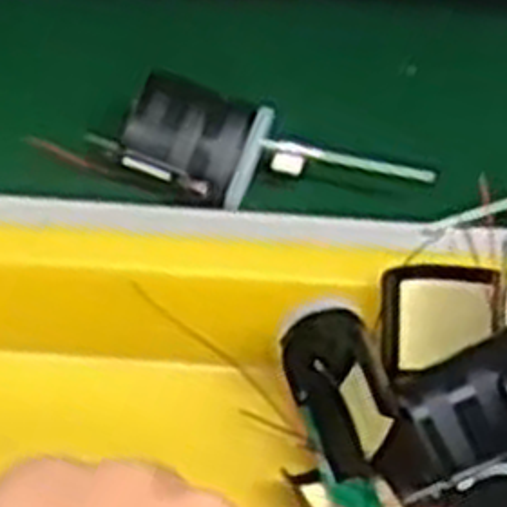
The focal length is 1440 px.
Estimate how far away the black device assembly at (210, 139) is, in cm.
44.5
